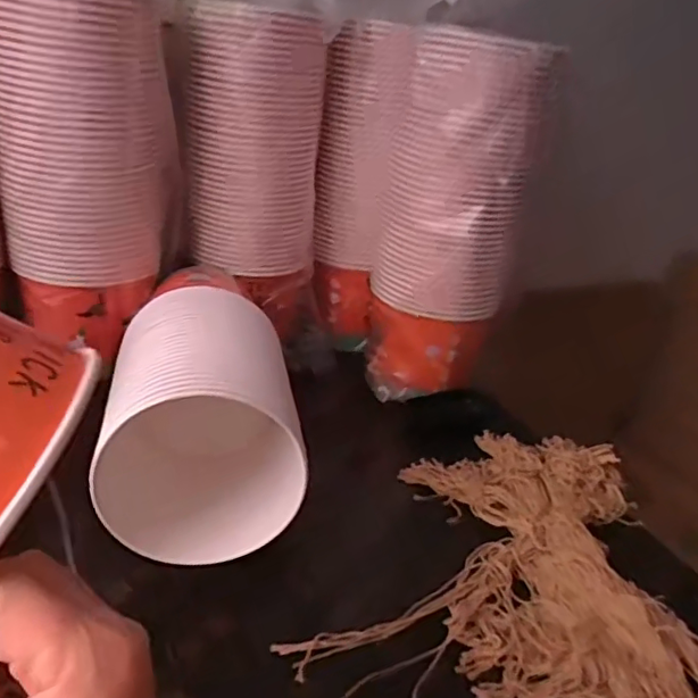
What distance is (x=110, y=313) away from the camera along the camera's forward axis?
72.9 centimetres

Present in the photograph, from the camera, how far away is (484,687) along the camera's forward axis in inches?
18.15

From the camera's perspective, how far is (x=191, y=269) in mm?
744

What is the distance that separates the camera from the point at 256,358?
0.598 m

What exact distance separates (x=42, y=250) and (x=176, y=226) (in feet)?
0.486

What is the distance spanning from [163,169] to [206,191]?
62 millimetres

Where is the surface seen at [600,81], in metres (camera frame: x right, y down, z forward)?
(0.307, -0.327, 0.776)

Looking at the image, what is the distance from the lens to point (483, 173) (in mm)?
669

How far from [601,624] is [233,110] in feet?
2.031

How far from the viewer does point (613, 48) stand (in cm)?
71.0

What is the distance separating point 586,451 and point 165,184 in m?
0.558

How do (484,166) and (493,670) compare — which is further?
(484,166)

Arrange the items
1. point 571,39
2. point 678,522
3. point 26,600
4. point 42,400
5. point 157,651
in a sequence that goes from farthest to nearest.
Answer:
point 678,522
point 571,39
point 157,651
point 42,400
point 26,600

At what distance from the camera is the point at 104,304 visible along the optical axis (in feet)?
2.397

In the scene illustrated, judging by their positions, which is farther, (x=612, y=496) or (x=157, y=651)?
(x=612, y=496)

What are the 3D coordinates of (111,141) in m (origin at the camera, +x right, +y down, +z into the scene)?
(-0.237, -0.208, 0.636)

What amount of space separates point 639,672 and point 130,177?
636 millimetres

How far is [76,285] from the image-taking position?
71.4 centimetres

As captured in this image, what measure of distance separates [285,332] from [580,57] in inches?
19.43

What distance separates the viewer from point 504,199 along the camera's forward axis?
2.232ft

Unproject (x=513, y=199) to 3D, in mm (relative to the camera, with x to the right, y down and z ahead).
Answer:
(176, -160, 682)

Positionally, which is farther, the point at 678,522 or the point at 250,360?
the point at 678,522

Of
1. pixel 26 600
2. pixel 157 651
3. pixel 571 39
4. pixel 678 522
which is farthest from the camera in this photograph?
pixel 678 522
